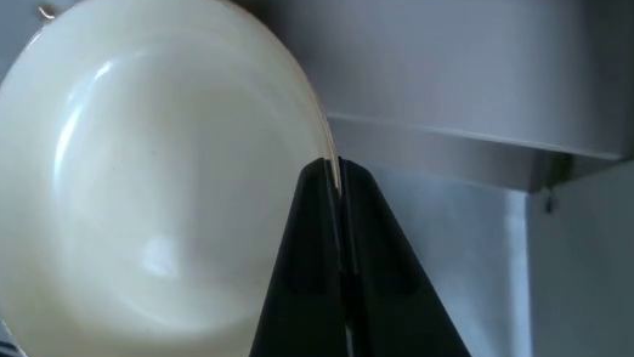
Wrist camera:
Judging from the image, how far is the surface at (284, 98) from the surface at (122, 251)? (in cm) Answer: 9.9cm
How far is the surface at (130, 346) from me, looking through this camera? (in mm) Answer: 158mm
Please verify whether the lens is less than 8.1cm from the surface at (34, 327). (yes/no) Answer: No
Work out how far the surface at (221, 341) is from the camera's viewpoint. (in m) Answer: 0.158m
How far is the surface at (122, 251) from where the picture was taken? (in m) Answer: 0.170m
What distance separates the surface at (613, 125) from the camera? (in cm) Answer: 41.4cm
